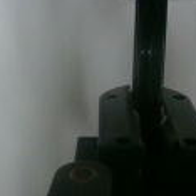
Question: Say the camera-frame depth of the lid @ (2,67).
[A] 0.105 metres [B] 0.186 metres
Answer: [B]

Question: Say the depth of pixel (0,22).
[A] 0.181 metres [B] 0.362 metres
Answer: [A]

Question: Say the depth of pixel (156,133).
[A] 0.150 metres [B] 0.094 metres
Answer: [B]

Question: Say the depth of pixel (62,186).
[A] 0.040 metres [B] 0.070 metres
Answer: [B]

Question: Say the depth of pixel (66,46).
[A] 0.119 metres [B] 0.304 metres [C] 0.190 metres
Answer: [C]

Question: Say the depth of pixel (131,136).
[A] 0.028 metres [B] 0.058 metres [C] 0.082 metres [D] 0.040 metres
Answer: [C]

